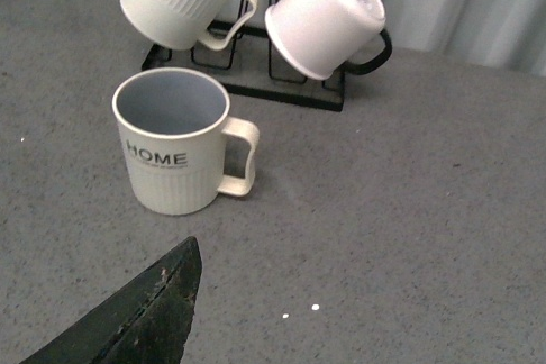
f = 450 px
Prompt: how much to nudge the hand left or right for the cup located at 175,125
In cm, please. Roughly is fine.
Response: left by 15 centimeters

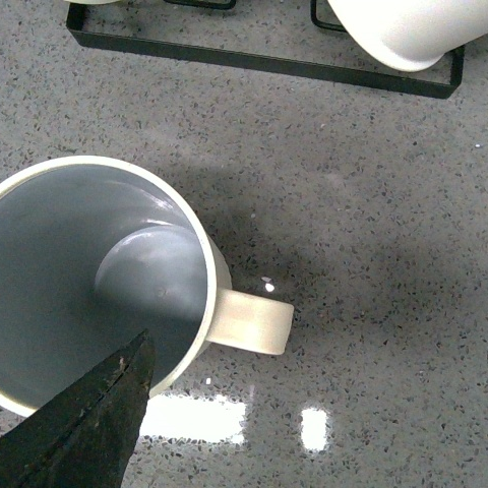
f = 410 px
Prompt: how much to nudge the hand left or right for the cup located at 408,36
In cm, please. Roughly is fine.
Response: right by 4 centimeters

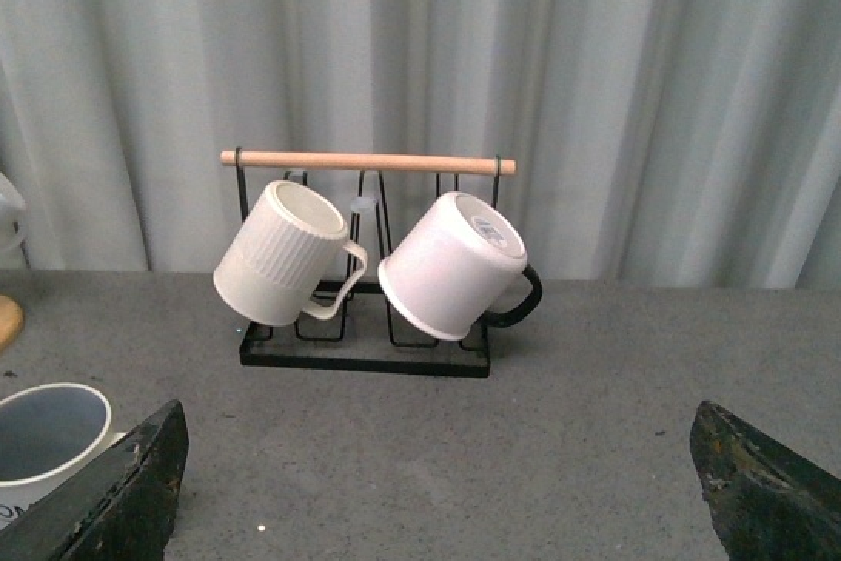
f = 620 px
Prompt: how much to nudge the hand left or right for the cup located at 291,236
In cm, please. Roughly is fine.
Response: left by 7 centimeters

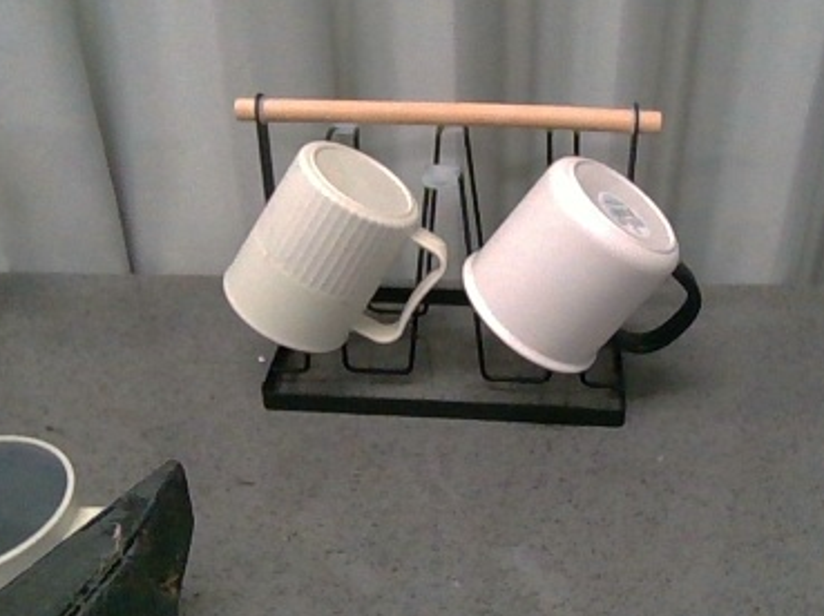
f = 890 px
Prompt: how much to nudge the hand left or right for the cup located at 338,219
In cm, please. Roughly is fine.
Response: left by 8 centimeters

